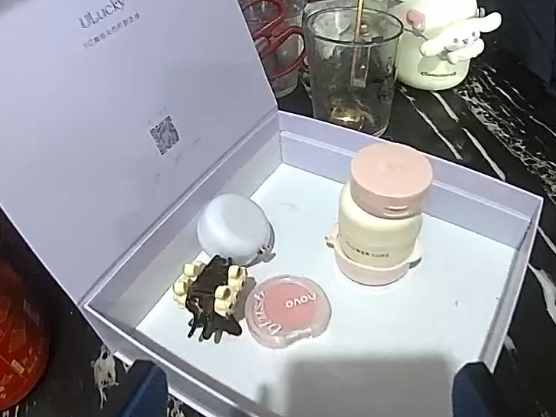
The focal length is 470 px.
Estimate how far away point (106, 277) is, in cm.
26.9
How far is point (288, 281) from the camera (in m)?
0.32
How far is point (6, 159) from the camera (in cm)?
20.6
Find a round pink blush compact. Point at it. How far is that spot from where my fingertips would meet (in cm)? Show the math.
Where the fingertips would meet: pixel (309, 359), depth ≈ 13.1 cm
Round pink blush compact: pixel (289, 308), depth ≈ 30.8 cm
Forward = object depth - fingertip depth = 30.8 - 13.1 = 17.7 cm
Right of the fingertips ≈ -1.3 cm
Down from the fingertips ≈ 1.2 cm
Total distance = √(forward² + right² + down²) = √(17.7² + (-1.3)² + 1.2²) = 17.8 cm
